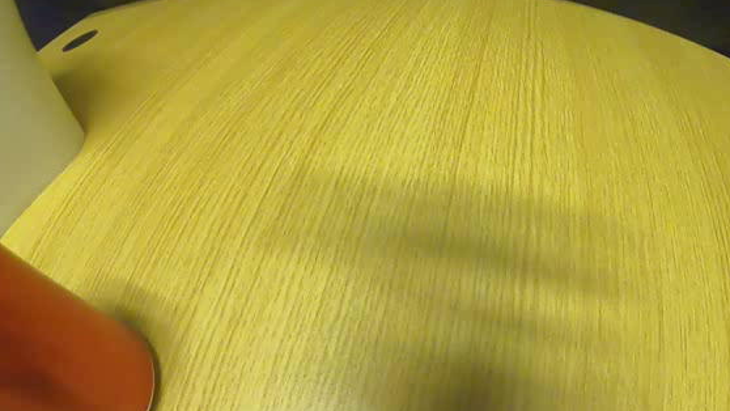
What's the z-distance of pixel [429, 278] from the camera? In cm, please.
about 17.1 cm
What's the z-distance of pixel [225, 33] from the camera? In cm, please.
about 34.3 cm
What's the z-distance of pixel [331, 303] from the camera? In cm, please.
about 16.6 cm
